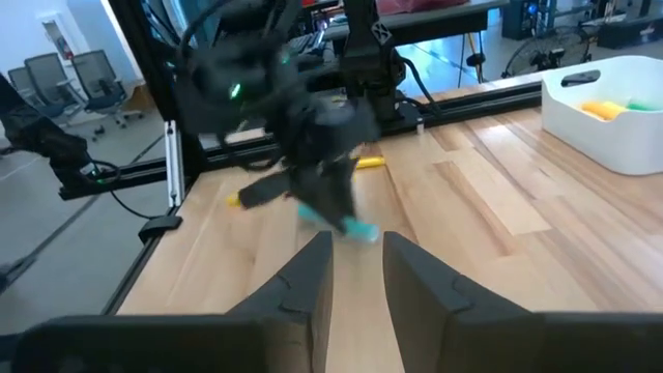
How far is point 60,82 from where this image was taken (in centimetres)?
373.4

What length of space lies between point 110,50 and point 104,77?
22.95 inches

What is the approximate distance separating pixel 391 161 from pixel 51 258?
7.971 feet

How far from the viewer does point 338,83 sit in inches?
35.22

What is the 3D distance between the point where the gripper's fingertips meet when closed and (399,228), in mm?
285

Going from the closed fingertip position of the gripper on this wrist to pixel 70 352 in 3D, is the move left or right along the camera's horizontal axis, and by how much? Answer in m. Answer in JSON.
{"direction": "left", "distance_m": 0.038}

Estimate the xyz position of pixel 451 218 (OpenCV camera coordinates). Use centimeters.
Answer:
(14.0, 3.3, 38.2)

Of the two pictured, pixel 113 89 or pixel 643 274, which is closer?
pixel 643 274

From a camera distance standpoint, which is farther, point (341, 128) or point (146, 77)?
point (146, 77)

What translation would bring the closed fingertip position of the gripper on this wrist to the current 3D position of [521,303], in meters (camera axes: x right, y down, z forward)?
(0.149, 0.076, 0.166)

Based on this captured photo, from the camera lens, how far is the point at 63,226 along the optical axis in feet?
7.790

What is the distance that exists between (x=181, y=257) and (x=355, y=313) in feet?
0.792

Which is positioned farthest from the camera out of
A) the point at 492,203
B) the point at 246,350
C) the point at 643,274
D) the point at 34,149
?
the point at 34,149

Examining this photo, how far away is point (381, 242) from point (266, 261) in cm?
13.1

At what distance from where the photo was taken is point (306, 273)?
0.243 feet

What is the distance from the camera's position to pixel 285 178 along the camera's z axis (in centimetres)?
31.4

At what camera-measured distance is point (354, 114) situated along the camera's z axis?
0.310m

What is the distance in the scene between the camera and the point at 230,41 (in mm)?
297

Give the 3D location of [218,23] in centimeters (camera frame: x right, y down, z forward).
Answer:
(-10.3, -15.5, 31.2)

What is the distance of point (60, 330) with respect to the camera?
0.034 meters

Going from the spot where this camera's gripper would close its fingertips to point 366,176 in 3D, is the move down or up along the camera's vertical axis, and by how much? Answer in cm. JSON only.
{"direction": "up", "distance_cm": 3.6}

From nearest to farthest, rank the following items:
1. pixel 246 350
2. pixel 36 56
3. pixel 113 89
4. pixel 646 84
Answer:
1. pixel 246 350
2. pixel 646 84
3. pixel 36 56
4. pixel 113 89

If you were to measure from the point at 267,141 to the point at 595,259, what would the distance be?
1.716 ft

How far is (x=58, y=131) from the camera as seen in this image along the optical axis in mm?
586

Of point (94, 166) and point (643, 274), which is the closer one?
point (643, 274)

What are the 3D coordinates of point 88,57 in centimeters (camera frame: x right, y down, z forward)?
(-279.8, -153.1, 388.3)

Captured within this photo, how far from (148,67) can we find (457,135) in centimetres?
50.4
